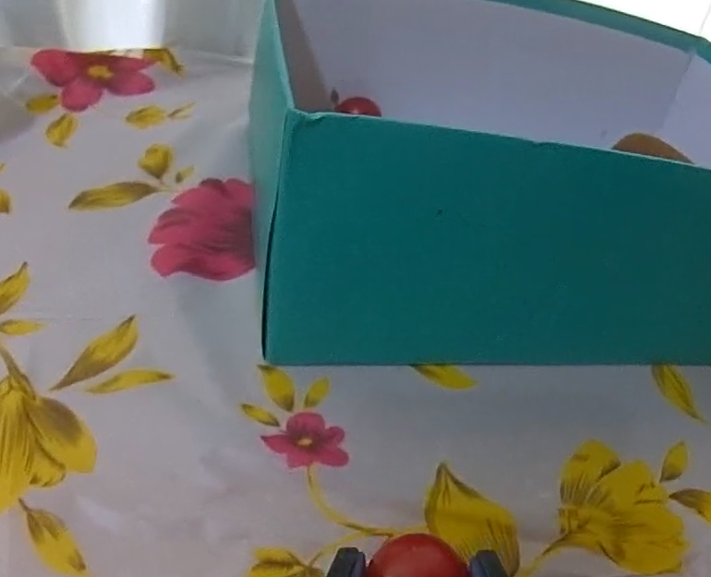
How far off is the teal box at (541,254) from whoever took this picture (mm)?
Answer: roughly 245 mm
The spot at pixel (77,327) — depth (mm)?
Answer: roughly 270 mm
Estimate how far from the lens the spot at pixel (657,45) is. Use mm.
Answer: roughly 406 mm
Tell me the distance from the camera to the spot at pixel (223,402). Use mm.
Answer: roughly 252 mm
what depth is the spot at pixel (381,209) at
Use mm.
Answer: roughly 225 mm
